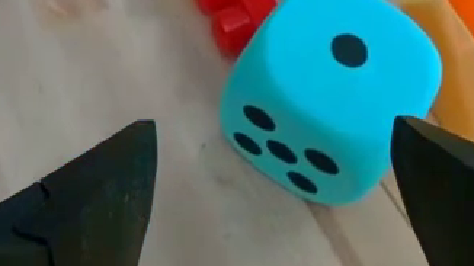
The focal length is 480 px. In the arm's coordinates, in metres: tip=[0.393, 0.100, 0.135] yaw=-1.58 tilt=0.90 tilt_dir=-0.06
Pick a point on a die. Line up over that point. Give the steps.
Die: pixel (330, 89)
Where the gripper would land: (244, 254)
Offset right in the image ≈ 0.031 m
Offset up in the image ≈ 0.052 m
Image right, in the arm's axes = (cos(yaw), sin(yaw)) = (cos(-1.58), sin(-1.58)) = (-0.009, -1.000)
Image up, in the arm's axes = (-sin(yaw), cos(yaw)) = (1.000, -0.009)
Move = offset right × image right + offset up × image up = 0.031 × (-0.009, -1.000) + 0.052 × (1.000, -0.009) = (0.052, -0.031) m
Goal = tip + move = (0.393, 0.100) + (0.052, -0.031) = (0.445, 0.069) m
Distance to move = √(0.052² + (-0.031)²) = 0.061 m
Already lined up (within 0.02 m)? 0.061 ≥ 0.02, so no
